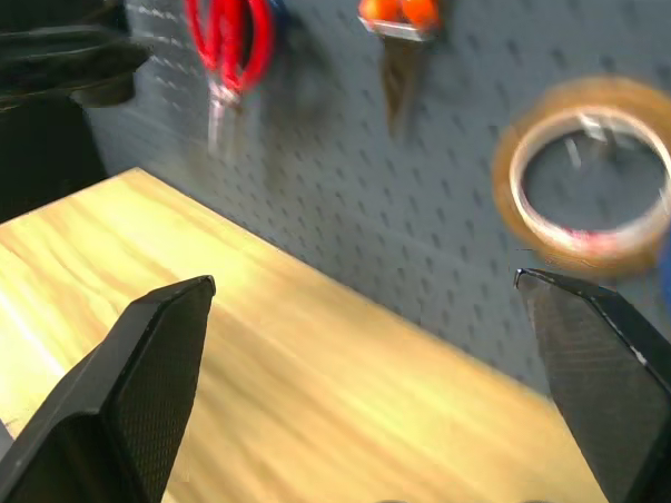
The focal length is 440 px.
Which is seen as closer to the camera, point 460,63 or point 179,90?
point 460,63

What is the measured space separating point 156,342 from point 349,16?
26.5 centimetres

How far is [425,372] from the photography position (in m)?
0.365

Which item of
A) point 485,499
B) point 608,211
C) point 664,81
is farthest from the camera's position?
point 485,499

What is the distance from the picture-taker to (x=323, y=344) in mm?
385

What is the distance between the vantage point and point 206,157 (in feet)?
1.618

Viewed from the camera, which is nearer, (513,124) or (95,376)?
(95,376)

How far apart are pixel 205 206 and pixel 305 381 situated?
0.952 ft

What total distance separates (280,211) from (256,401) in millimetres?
188

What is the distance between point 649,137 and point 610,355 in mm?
183

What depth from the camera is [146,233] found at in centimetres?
50.9

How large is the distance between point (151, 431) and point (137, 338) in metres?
0.015

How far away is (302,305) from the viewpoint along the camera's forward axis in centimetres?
41.9

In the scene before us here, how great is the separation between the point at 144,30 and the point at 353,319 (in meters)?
0.362

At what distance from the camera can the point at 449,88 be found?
262mm

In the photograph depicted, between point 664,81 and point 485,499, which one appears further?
point 485,499

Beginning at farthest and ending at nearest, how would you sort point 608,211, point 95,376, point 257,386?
point 257,386
point 608,211
point 95,376

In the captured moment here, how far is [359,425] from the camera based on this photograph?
1.071ft

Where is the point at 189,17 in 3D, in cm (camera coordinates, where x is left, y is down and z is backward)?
(11.2, -18.0, -33.3)

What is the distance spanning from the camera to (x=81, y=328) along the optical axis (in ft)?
1.300

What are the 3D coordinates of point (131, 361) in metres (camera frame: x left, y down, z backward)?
(0.032, 0.017, -0.068)

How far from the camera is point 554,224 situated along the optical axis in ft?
0.854

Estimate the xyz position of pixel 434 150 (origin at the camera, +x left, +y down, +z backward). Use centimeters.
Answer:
(-6.6, -6.7, -29.2)
